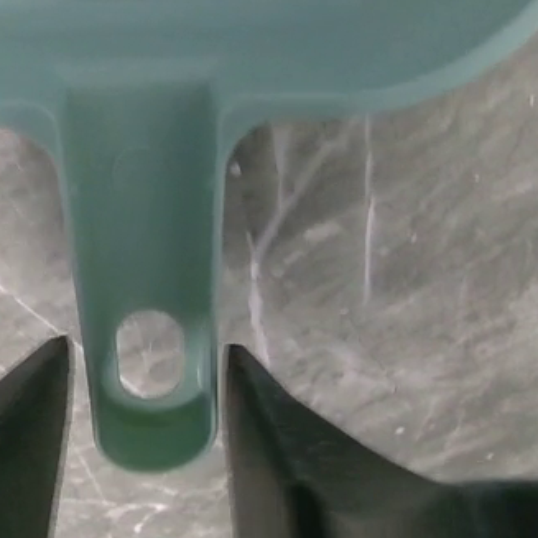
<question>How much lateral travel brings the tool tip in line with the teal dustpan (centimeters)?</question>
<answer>0.2 cm to the left.</answer>
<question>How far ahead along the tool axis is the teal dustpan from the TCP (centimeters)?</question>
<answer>2.4 cm.</answer>
